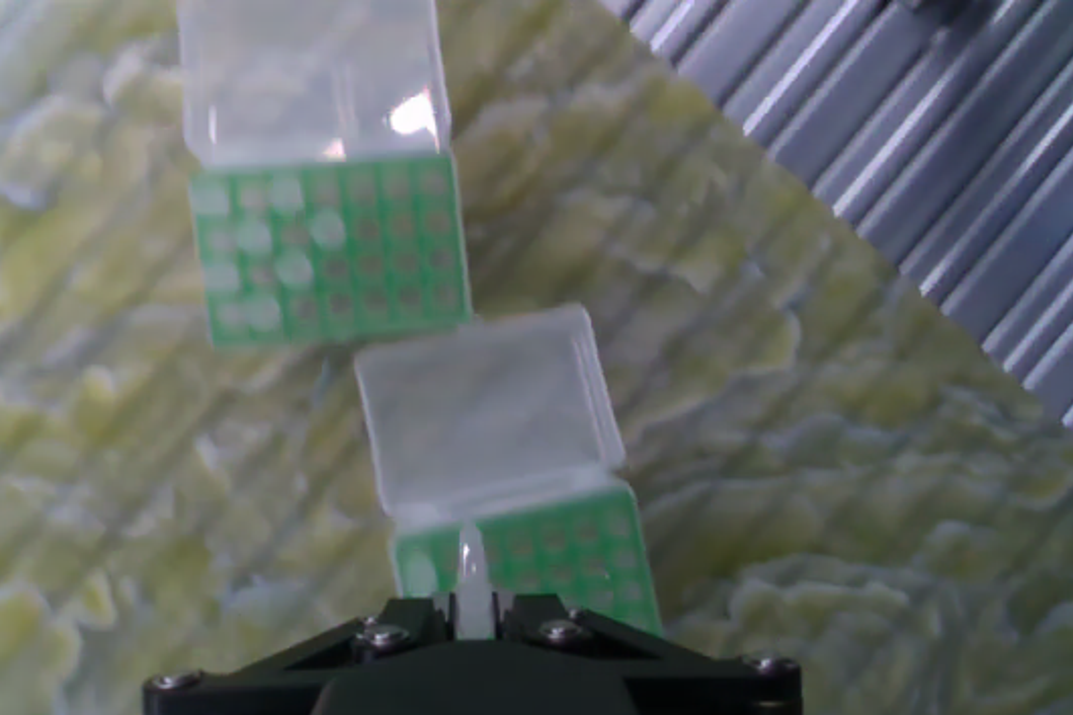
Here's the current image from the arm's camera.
Tell me if the grid at pixel column 328, row 240 would slide into a 7 inches opening without touching the sides. (yes/no)
Answer: Yes.
Checking: how far is the grid at pixel column 328, row 240 from my camera right now? Roughly is fine. Answer in a sentence.
Answer: The camera is 17 inches from the grid at pixel column 328, row 240.
real length of the grid at pixel column 328, row 240? Roughly is fine. Answer in a sentence.
Answer: I'd guess 5 inches.
